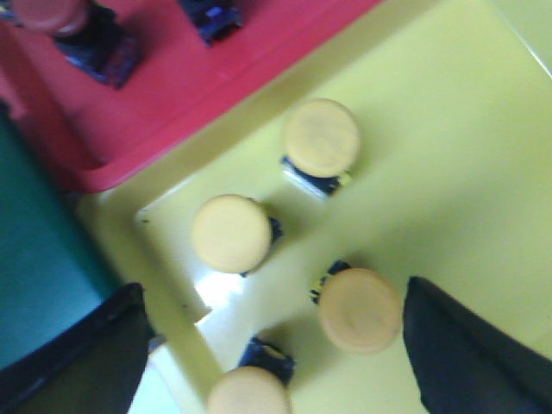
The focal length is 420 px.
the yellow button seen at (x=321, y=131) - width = 0.037 meters.
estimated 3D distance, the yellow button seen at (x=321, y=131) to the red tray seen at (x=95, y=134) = 0.167 meters.
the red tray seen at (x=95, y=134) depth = 0.291 meters.
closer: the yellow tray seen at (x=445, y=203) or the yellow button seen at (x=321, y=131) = The yellow button.
